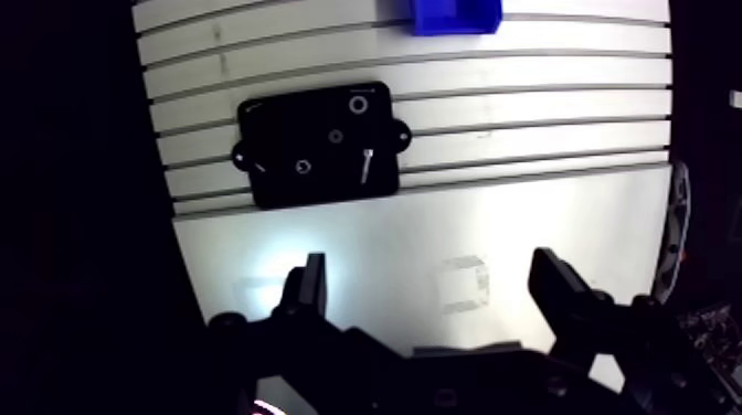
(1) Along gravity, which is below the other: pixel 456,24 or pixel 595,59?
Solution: Pixel 595,59
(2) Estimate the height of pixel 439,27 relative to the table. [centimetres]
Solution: 2.9 centimeters
